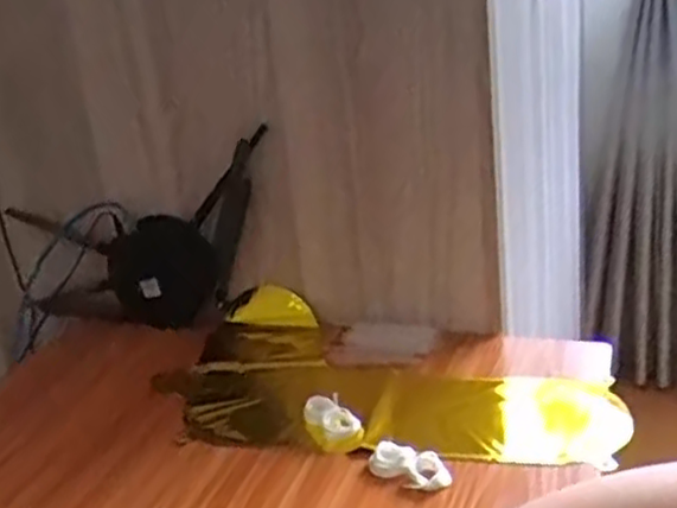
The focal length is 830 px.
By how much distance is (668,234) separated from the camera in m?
1.869

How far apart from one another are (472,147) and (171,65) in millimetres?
294

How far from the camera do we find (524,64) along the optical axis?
108.4 cm

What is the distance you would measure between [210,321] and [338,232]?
0.166m

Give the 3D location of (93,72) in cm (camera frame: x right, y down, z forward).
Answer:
(-24.1, -17.8, 81.9)

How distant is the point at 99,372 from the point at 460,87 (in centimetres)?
42.3

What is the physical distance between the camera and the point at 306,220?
32.15 inches

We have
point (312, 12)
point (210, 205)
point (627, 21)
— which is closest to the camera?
point (312, 12)

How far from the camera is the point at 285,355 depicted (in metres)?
0.798

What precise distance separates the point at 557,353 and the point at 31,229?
567mm

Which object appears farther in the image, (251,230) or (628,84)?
(628,84)

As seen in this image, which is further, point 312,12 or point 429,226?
point 429,226

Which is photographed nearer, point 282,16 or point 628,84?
point 282,16

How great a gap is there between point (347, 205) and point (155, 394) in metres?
0.251

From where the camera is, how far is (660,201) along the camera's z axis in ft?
5.748

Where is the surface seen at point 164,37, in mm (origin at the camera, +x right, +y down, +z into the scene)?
(-163, -202, 779)

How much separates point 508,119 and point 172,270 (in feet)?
1.923

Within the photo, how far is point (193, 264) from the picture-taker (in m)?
0.843

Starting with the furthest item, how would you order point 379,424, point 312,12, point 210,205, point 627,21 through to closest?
1. point 627,21
2. point 210,205
3. point 312,12
4. point 379,424

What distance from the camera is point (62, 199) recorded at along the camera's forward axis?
88.6cm

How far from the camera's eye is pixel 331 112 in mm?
757

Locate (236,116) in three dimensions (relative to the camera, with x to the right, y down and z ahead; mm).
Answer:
(-96, -129, 782)

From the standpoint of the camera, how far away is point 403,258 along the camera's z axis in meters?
0.829
